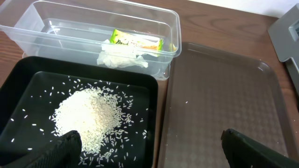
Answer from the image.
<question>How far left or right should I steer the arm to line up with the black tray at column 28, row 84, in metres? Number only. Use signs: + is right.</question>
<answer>-0.248</answer>
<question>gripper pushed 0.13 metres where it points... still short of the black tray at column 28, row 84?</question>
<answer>Yes.</answer>
